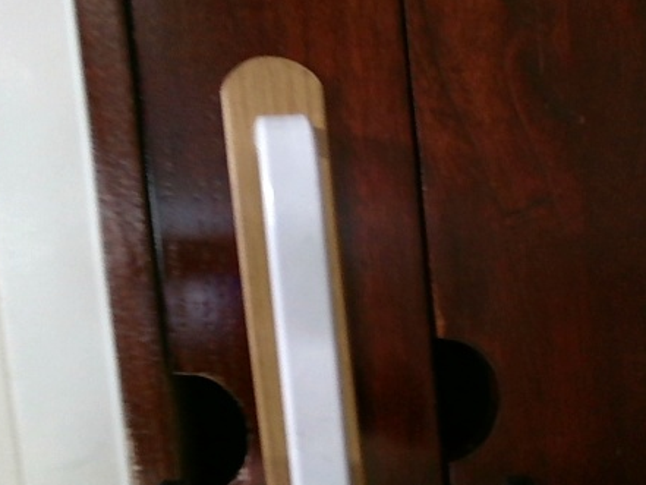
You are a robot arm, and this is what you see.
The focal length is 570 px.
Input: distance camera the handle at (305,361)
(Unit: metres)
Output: 0.138m
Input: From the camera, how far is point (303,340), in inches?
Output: 5.5in
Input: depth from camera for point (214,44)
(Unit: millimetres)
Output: 166mm
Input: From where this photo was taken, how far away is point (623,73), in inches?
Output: 6.9in
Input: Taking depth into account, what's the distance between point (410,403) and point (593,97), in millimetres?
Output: 112mm
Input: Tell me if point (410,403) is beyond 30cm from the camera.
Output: No
